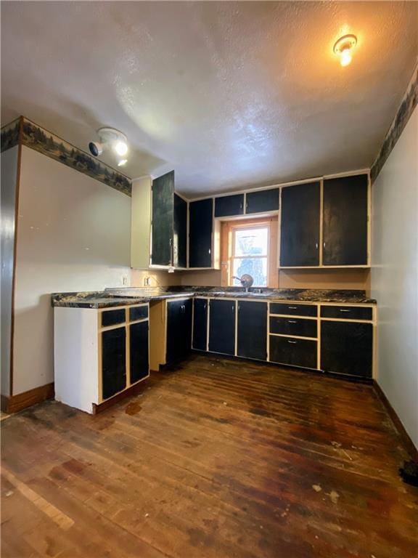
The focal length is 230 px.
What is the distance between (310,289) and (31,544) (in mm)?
3328

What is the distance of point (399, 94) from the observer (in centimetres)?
164

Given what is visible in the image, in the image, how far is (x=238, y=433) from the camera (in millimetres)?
1646

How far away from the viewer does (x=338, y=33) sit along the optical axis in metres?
1.25

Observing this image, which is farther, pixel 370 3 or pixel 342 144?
pixel 342 144

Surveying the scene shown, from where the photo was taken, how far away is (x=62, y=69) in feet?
4.85

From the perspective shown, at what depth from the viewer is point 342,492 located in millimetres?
1186

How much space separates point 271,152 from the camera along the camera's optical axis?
2.45 meters

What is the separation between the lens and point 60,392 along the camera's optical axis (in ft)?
6.77

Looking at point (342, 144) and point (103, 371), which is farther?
point (342, 144)

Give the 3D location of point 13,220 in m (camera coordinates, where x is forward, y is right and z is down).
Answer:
(1.92, -1.66, -0.50)

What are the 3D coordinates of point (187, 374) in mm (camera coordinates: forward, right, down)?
(2674, -253, 1127)

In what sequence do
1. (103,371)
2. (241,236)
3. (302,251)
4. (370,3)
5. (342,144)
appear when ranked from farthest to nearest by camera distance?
(241,236)
(302,251)
(342,144)
(103,371)
(370,3)

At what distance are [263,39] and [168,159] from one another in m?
1.53

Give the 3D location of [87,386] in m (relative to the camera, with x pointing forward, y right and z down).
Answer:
(1.90, -1.02, 0.90)

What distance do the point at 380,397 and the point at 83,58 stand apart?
3536mm

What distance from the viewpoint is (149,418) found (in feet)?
5.97

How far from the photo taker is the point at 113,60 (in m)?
1.42

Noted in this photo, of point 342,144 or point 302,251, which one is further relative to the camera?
point 302,251

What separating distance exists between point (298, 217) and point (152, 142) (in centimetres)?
207

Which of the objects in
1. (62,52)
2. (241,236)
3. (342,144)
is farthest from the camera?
(241,236)

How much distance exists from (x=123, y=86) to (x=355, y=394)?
130 inches

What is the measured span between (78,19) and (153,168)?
1.60 metres
